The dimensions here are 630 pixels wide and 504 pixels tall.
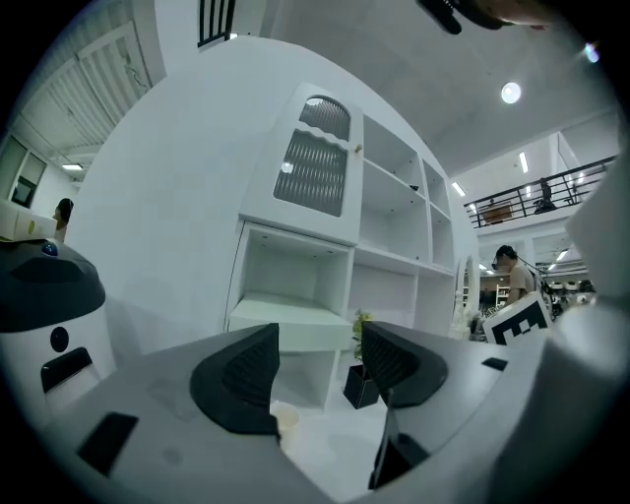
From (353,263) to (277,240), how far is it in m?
0.40

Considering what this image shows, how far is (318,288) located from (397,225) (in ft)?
1.72

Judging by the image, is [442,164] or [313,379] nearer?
[313,379]

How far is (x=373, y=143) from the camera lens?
0.63 m

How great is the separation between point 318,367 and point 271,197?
49.6 centimetres

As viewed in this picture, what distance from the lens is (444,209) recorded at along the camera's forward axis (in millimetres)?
708

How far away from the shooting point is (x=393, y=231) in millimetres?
733

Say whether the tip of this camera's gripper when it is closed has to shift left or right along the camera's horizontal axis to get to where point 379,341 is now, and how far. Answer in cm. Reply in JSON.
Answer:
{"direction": "right", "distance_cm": 2.5}

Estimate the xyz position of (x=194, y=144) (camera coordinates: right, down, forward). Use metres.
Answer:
(-0.483, -0.421, 0.408)

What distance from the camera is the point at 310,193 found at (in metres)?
0.35

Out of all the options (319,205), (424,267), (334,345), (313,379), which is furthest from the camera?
(424,267)

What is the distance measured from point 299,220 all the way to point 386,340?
295 millimetres

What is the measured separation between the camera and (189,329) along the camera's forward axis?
1.171 ft

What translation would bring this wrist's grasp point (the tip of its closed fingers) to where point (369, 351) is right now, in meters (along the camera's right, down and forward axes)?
(0.024, 0.009, -0.031)

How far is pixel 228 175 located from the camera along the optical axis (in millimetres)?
449

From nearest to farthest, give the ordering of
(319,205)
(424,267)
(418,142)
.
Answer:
(319,205)
(424,267)
(418,142)

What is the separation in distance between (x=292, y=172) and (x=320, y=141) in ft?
0.51

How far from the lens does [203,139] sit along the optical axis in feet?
1.38

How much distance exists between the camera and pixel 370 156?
0.71 metres

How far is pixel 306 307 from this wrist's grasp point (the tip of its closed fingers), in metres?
0.30

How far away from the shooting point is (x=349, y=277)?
1.219 feet

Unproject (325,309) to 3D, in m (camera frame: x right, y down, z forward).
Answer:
(0.022, 0.166, 0.404)

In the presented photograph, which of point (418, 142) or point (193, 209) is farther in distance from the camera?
point (418, 142)

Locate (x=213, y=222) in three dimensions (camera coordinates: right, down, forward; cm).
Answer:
(-34.2, -9.3, 42.6)

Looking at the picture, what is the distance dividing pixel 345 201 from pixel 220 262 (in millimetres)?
416

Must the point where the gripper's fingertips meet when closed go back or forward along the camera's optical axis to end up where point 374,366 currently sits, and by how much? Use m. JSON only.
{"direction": "back", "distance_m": 0.038}

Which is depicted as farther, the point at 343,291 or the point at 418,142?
the point at 418,142
